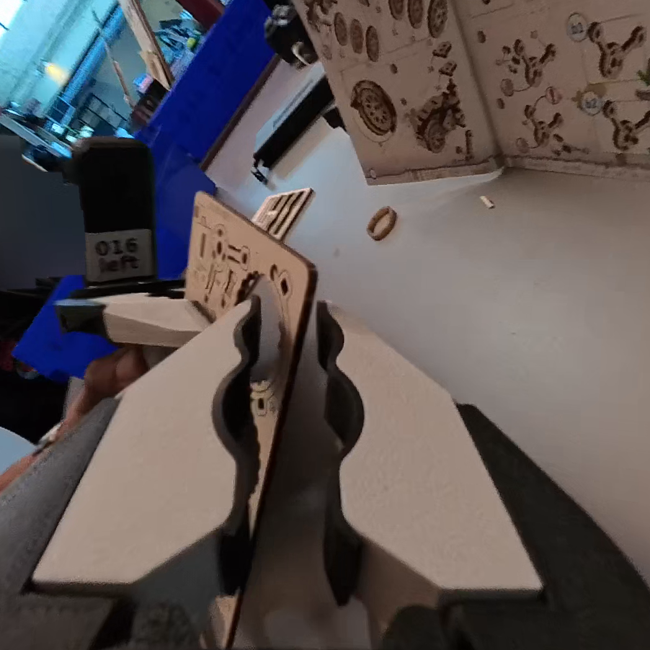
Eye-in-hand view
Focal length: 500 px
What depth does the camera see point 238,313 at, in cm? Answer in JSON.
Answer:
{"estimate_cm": 12.3}
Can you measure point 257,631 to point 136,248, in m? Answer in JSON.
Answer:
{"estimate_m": 0.217}
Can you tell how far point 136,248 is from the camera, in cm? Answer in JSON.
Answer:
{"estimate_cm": 29.6}
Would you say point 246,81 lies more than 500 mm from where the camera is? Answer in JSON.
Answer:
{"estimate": true}
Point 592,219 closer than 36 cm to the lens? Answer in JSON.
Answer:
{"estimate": true}
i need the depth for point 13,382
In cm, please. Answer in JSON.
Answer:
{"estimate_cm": 115.1}
